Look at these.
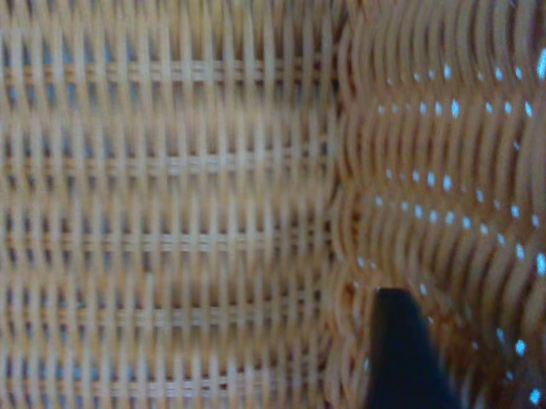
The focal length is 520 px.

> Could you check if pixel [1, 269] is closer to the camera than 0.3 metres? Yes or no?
Yes
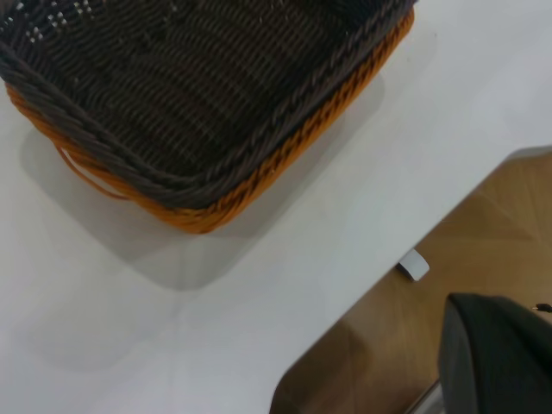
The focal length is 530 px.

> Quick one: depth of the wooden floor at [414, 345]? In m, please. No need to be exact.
1.42 metres
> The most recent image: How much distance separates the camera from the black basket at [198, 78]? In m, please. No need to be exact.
0.47 metres
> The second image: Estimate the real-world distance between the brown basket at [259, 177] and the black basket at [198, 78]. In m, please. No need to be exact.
0.14 metres
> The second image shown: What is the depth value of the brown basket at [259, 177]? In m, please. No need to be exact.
0.38 metres
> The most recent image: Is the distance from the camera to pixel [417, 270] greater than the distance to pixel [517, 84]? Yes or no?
Yes
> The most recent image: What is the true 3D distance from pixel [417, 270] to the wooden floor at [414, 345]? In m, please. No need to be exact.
0.21 metres
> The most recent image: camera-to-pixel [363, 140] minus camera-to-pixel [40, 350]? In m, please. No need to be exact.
0.13 metres
